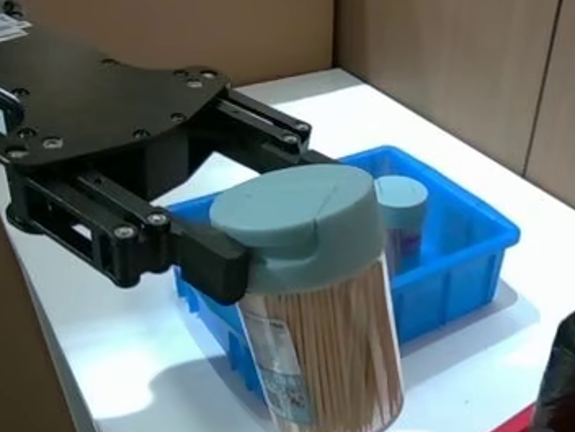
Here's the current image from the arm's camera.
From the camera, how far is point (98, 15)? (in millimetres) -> It's roughly 794 millimetres from the lens.
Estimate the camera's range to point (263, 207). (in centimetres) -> About 18.6 centimetres.
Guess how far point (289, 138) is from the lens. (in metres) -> Depth: 0.228 metres.
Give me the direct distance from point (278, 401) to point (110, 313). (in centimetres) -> approx 35.2 centimetres
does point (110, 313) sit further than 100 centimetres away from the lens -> No.
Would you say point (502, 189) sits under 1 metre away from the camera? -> Yes.
